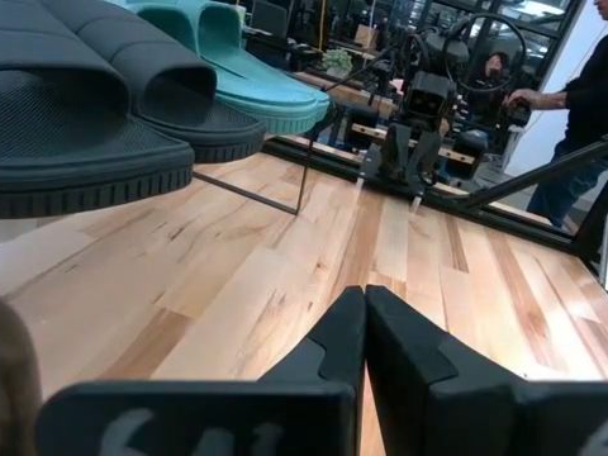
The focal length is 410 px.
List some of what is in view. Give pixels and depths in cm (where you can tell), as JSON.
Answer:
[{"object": "black slides", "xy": [61, 103], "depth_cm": 16.6}, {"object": "person", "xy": [601, 103]}]

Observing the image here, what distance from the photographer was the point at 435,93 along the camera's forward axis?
51.7 cm

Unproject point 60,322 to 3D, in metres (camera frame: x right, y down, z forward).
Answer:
(-0.176, 0.068, 0.305)

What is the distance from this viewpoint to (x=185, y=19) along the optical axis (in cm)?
28.2

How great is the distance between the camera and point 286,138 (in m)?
0.822

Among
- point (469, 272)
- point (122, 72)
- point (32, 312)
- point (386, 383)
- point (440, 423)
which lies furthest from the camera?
point (469, 272)

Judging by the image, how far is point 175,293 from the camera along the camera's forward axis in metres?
0.363

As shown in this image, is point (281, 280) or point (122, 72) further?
point (281, 280)

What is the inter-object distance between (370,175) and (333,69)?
1600 mm

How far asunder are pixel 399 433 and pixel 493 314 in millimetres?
442

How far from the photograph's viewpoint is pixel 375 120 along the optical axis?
0.568 metres

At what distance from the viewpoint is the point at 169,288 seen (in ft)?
1.207

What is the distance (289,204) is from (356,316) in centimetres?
51.0

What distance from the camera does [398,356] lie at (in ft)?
0.232

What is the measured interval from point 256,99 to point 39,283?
0.224 metres

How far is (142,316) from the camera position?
32.9 centimetres

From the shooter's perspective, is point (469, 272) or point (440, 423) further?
point (469, 272)

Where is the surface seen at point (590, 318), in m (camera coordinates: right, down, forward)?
(0.377, 0.119, 0.511)
